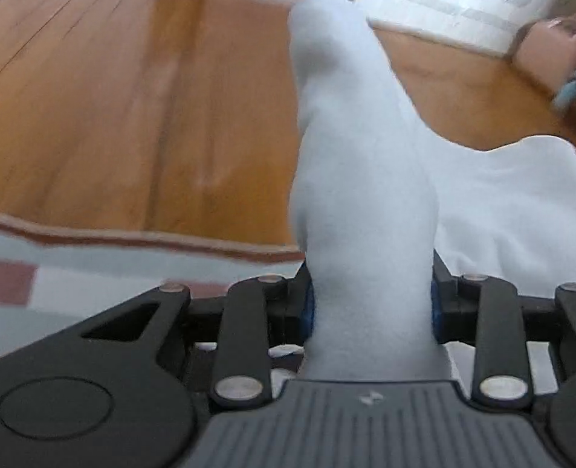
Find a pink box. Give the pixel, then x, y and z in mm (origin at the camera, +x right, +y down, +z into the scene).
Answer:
(551, 52), at (850, -580, 1201)

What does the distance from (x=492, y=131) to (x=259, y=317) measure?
1.005 meters

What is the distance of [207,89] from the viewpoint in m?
0.784

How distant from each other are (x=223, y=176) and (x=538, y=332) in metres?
0.555

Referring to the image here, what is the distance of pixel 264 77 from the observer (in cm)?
87.0

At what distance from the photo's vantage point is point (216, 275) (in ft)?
1.586

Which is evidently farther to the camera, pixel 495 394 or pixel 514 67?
pixel 514 67

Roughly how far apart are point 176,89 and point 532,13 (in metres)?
1.299

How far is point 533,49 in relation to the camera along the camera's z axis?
4.189 feet

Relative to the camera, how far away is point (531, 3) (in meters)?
1.268

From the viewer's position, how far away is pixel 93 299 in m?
0.418

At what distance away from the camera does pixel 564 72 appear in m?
1.147

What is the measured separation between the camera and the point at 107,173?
0.564 m

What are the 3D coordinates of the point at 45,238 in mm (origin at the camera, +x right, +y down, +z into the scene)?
(-274, 15, 457)

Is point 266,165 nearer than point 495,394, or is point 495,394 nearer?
point 495,394

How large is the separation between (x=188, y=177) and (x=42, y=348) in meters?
0.536

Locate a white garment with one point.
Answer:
[545,215]

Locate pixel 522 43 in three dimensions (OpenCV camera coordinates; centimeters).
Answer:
(81.9, -66.6, 133.6)

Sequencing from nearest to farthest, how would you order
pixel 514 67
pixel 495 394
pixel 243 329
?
pixel 495 394
pixel 243 329
pixel 514 67
